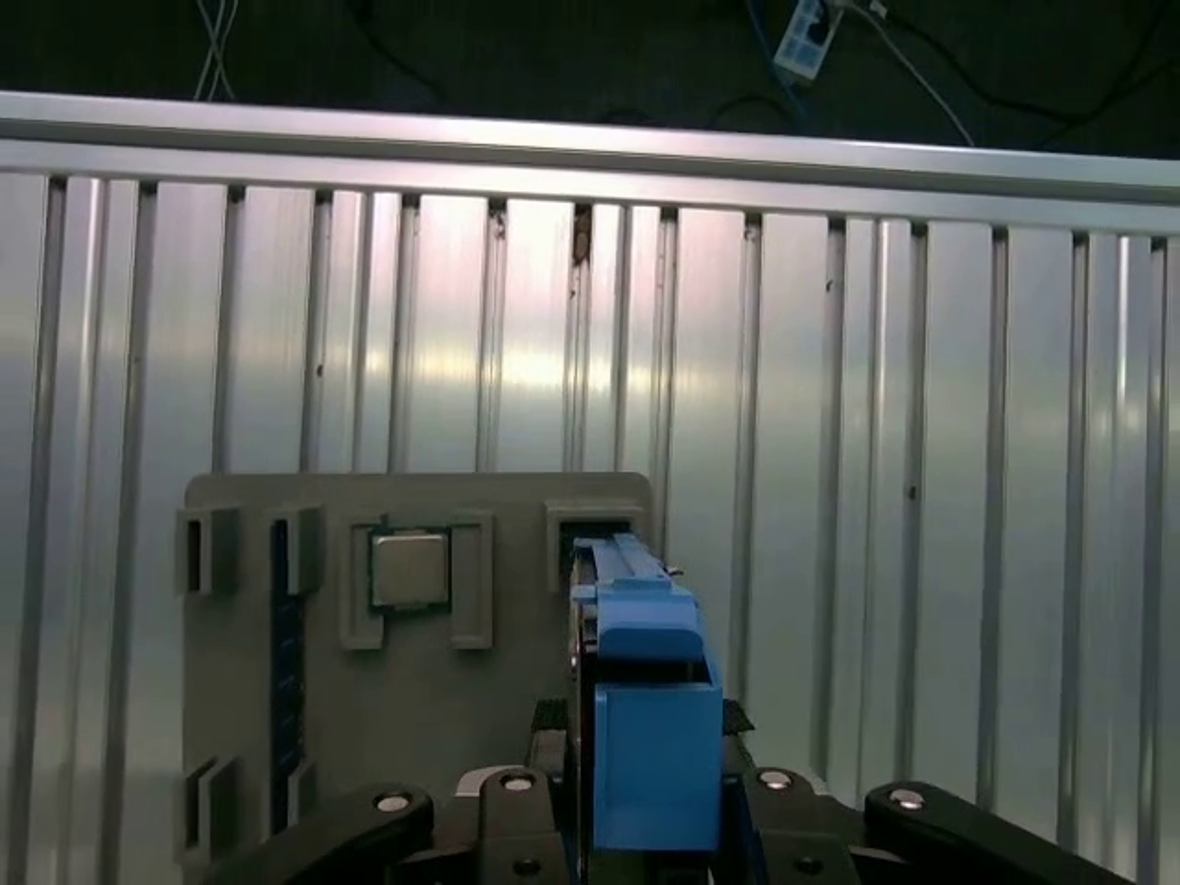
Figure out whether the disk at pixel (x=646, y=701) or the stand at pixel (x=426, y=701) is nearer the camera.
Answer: the disk
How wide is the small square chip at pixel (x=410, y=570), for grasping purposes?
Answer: 1.3 in
